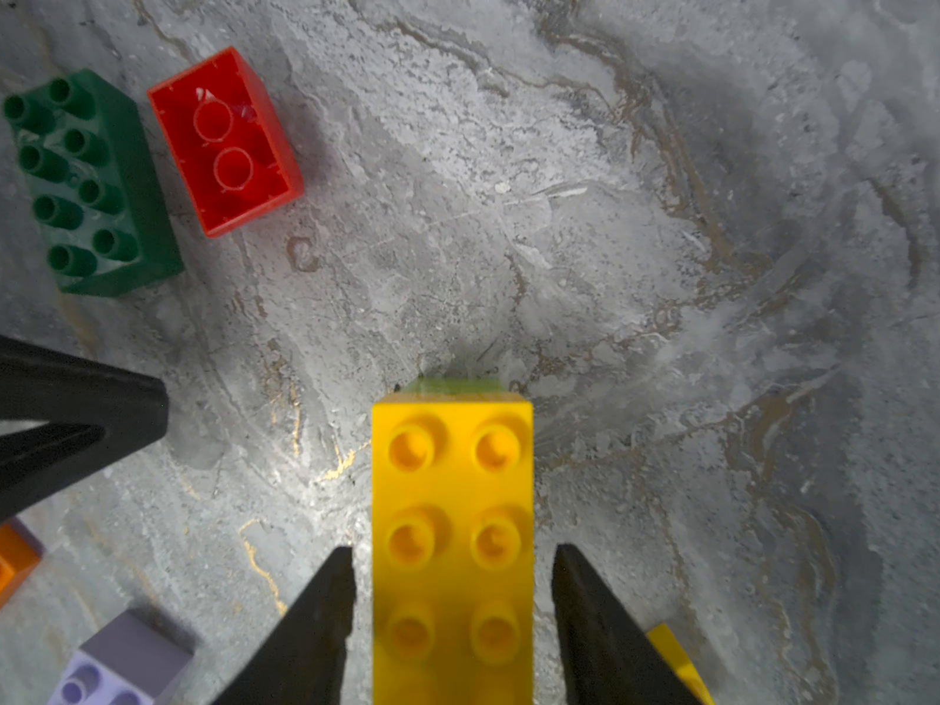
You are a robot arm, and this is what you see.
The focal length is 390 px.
<question>Is the left half of the image free of the dark green brick at (85, 163)?</question>
<answer>no</answer>
<question>If the image is read out row by row starting from the top, is the dark green brick at (85, 163) reached after the yellow brick at (453, 444)?</question>
<answer>no</answer>
<question>If you trim the photo inward from its right edge, which gets cut off first, the yellow brick at (453, 444) or the dark green brick at (85, 163)?</question>
<answer>the yellow brick</answer>
<question>In a top-to-bottom list of what's in the photo, would the dark green brick at (85, 163) be placed after the yellow brick at (453, 444)?</question>
<answer>no</answer>
